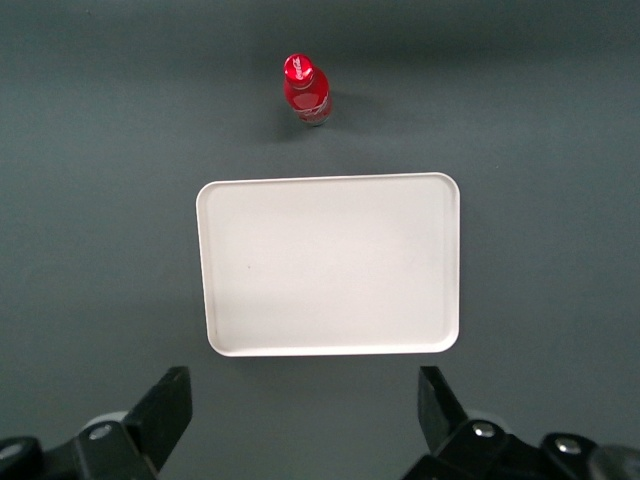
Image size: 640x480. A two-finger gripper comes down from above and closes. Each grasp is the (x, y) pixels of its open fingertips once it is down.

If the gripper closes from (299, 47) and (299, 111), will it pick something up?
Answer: Yes

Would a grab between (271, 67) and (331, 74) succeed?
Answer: Yes

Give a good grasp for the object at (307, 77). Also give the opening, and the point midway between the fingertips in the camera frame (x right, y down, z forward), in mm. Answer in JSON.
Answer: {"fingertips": [[277, 48], [330, 103]], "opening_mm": 77, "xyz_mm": [-21, -169, 394]}

